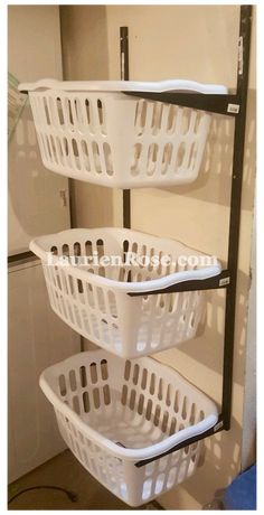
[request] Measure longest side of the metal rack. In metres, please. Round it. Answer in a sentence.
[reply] At full length, the metal rack measures close to 1.2 m.
